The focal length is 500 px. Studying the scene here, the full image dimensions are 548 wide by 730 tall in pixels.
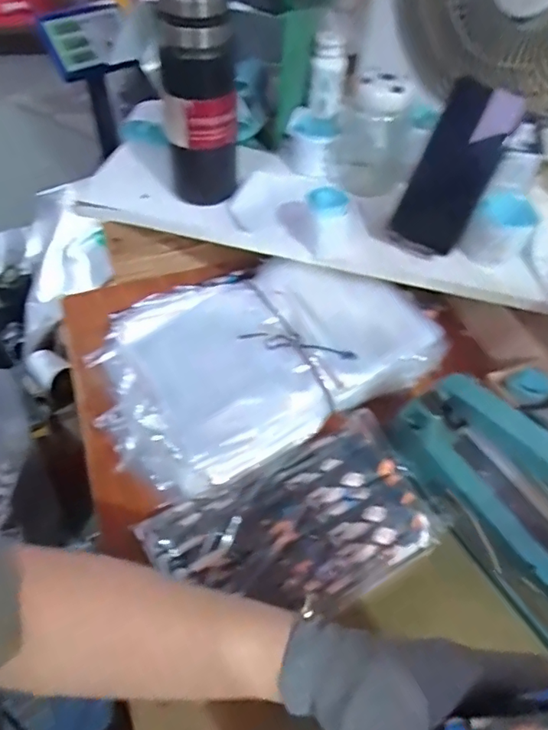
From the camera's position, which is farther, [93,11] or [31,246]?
[31,246]

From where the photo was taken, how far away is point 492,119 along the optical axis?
0.479 meters

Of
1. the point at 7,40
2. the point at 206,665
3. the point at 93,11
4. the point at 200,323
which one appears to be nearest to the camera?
the point at 206,665

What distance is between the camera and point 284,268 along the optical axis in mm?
594

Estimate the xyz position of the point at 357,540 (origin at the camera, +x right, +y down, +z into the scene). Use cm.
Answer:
(7.6, 15.8, 45.4)

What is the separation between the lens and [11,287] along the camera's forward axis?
3.572 feet

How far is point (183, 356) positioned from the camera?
528mm

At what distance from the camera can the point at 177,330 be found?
53.8 cm

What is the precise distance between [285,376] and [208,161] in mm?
259

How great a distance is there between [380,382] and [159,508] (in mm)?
267

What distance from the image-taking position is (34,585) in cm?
31.2

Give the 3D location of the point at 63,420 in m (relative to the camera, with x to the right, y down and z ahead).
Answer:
(-0.421, 0.111, 1.009)

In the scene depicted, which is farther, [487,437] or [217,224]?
[217,224]

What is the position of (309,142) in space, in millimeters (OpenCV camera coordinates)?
(44, -276, 625)

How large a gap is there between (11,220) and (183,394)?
1.567 m

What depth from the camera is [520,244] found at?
1.859ft

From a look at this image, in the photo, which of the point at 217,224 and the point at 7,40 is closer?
the point at 217,224

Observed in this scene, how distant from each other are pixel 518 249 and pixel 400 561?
0.365 meters

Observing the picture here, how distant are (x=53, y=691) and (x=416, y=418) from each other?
366 mm

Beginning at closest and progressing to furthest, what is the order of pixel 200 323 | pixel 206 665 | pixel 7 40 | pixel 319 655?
pixel 319 655, pixel 206 665, pixel 200 323, pixel 7 40

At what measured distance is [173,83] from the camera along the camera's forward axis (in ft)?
1.747

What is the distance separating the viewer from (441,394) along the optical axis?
0.475 m

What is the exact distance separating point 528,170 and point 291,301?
0.303 meters
